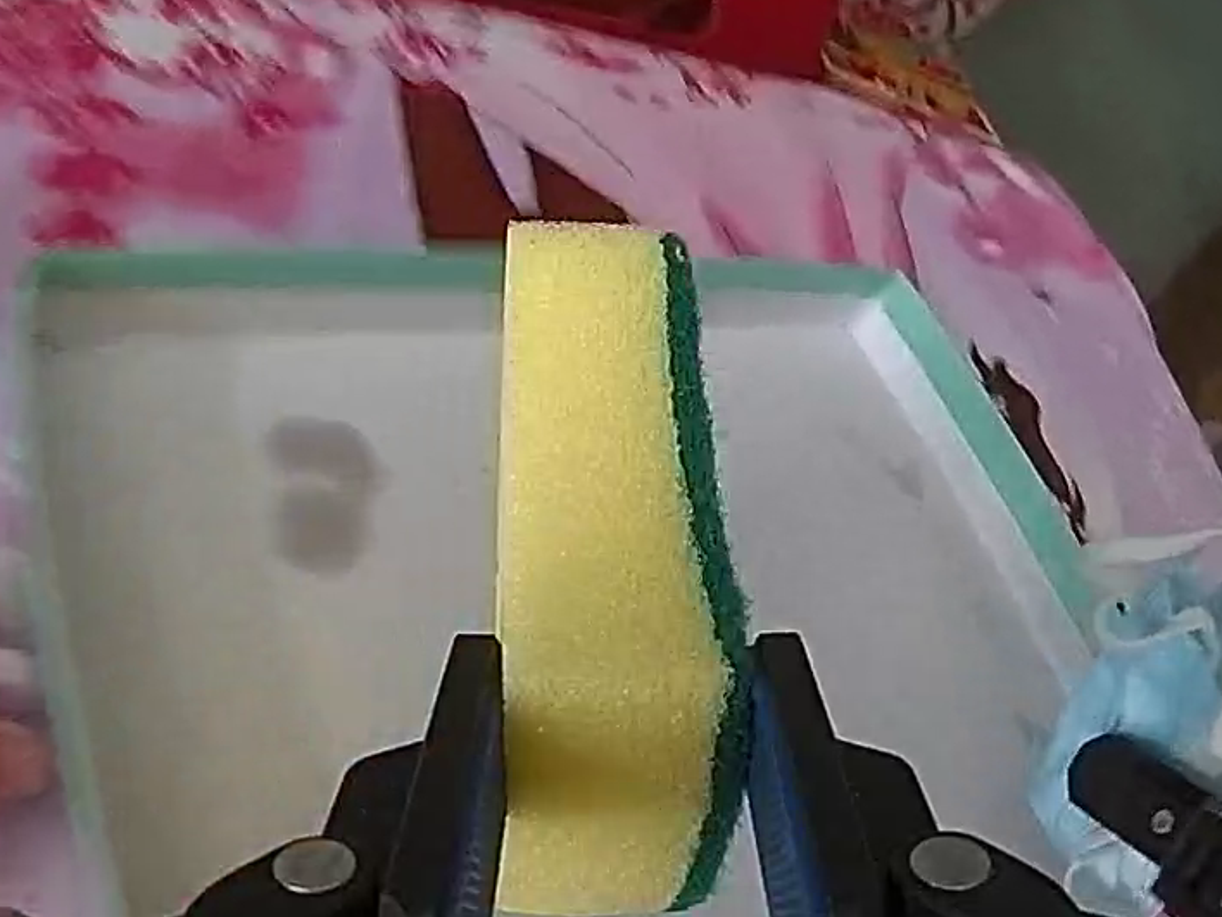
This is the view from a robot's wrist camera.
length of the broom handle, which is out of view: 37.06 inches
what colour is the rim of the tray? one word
green

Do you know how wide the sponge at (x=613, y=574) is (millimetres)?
29

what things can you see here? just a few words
sponge, tray, floral cloth, crumpled light blue item

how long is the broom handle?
the broom handle is 37.06 inches long.

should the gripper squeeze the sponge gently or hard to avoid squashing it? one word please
gently

